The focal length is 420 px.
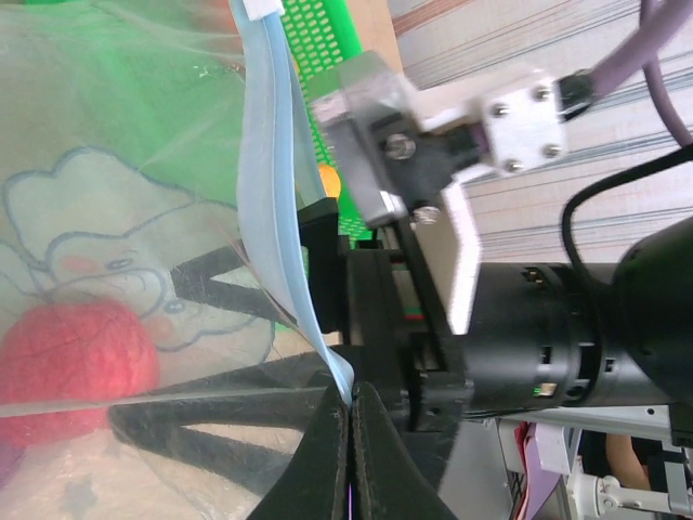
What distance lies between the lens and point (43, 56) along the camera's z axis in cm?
26.8

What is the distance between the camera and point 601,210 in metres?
0.672

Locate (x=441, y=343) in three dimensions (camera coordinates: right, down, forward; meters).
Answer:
(0.027, 0.024, 0.117)

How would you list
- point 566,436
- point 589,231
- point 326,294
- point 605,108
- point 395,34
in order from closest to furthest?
1. point 326,294
2. point 605,108
3. point 589,231
4. point 395,34
5. point 566,436

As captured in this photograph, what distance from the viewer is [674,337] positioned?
0.118 m

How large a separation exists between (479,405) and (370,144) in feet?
0.324

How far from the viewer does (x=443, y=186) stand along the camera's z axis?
0.330ft

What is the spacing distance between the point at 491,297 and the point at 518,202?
0.654 meters

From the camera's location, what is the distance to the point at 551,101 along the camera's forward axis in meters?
0.091

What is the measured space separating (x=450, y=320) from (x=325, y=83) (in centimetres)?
7.6

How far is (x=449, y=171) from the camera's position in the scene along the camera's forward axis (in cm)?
9.9

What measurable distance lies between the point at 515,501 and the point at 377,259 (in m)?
0.984

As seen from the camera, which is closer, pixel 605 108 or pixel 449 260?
pixel 449 260

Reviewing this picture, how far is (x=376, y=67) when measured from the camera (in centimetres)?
11.1

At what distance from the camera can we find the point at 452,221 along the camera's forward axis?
0.362 feet

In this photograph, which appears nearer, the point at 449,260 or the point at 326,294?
the point at 449,260

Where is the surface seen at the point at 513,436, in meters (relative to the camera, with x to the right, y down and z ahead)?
(0.355, 0.369, 0.865)
